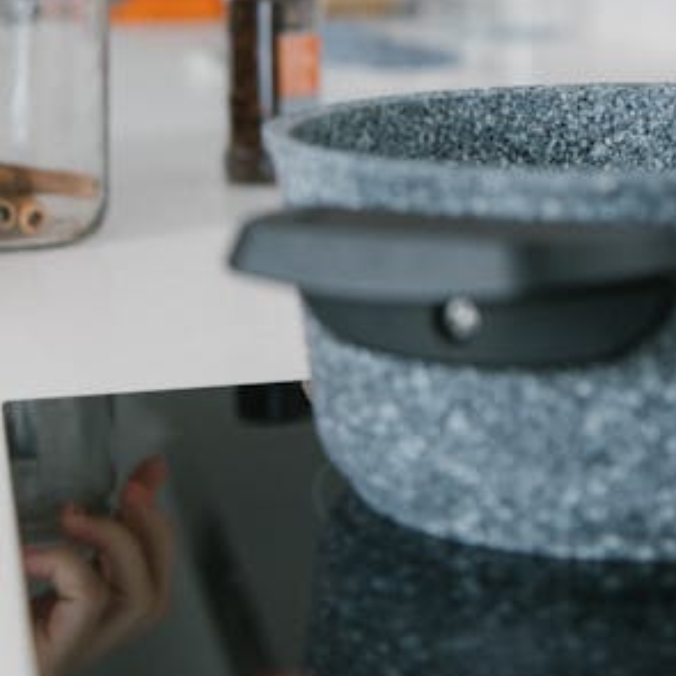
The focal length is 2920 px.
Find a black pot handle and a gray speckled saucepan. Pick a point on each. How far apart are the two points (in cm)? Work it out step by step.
Black pot handle: at (473, 280), depth ≈ 84.1 cm
Gray speckled saucepan: at (651, 308), depth ≈ 87.2 cm
Difference across the image ≈ 5.4 cm
Depth difference = 87.2 - 84.1 = 3.1 cm
Straight-line distance = √(difference across the image² + depth difference²) = √(5.4² + 3.1²) = 6.2 cm
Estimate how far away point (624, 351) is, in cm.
87.2
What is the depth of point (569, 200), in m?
0.878
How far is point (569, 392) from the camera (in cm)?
89.3
